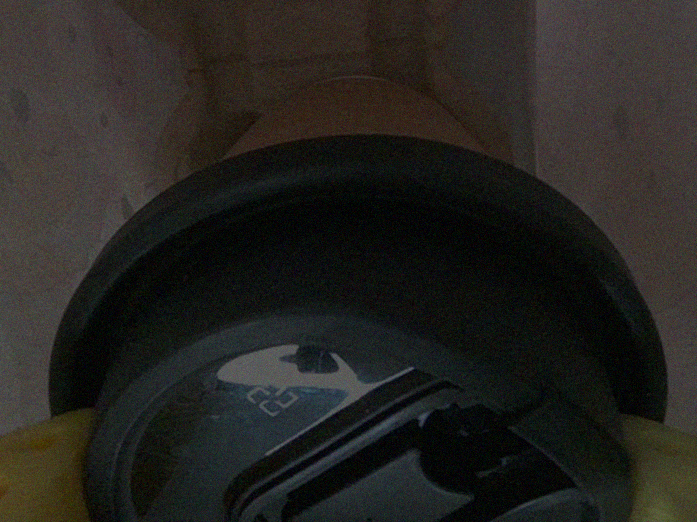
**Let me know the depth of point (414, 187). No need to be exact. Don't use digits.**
Seven centimetres.

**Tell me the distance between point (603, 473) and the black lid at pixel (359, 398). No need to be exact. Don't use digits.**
Three centimetres.

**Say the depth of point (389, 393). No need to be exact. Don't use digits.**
Seven centimetres.

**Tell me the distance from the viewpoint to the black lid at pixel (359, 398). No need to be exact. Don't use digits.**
Seven centimetres.

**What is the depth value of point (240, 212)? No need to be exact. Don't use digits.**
Seven centimetres.

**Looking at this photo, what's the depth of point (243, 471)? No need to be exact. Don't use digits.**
Eight centimetres.

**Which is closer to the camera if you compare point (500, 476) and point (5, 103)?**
Point (500, 476).

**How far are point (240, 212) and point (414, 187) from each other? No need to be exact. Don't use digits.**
Two centimetres.

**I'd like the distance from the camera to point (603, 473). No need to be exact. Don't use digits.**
Seven centimetres.

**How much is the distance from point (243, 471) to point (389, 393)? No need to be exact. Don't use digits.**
Two centimetres.

